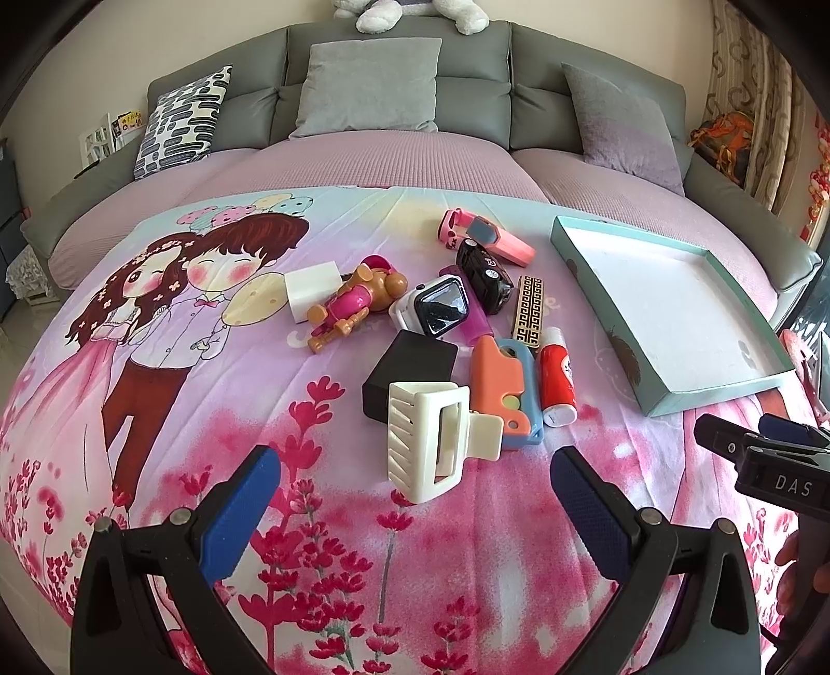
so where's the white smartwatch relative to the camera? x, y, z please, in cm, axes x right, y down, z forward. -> (1.2, -3.0, 19.4)
